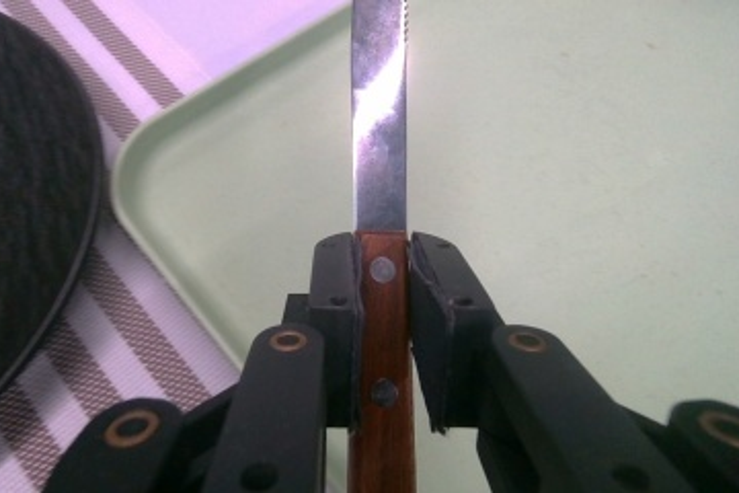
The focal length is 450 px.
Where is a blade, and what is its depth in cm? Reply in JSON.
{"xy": [376, 210], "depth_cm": 10.1}
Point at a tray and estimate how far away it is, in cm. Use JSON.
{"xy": [592, 107], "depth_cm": 21.0}
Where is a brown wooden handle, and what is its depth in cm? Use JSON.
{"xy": [382, 436], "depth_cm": 8.8}
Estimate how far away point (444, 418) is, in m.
0.077
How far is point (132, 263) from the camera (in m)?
0.168
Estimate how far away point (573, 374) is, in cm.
6.2
